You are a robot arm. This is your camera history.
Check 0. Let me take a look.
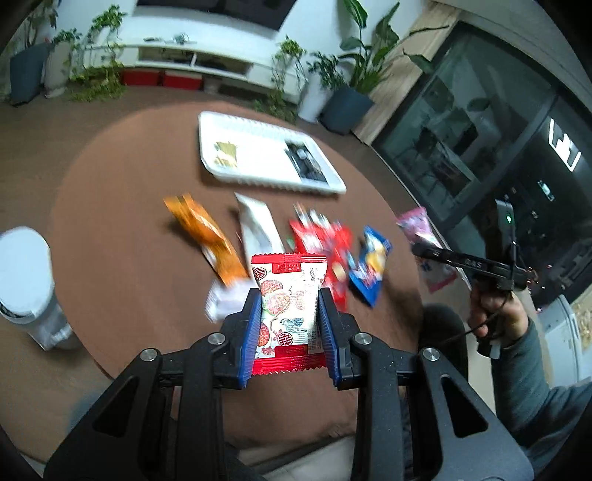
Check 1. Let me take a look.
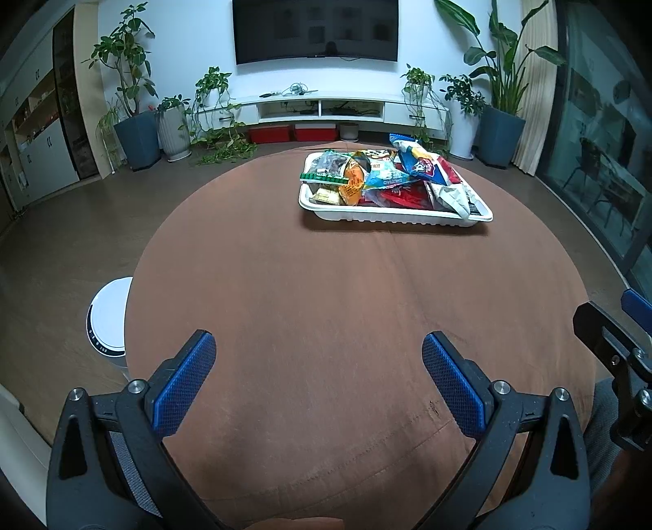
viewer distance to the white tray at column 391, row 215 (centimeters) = 31
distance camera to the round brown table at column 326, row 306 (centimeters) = 23
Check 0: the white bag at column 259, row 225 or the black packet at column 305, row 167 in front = white bag
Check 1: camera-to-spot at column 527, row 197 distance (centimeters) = 164
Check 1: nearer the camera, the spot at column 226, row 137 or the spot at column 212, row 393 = spot at column 212, row 393
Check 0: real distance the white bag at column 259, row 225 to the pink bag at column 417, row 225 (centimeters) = 22
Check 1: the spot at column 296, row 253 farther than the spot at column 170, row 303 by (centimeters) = 5
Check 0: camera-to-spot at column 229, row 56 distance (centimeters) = 148
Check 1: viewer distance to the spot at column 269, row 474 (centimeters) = 13
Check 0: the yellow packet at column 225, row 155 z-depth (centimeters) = 38
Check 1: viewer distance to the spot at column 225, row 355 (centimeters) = 19
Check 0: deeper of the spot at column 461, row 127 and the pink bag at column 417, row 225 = spot at column 461, row 127
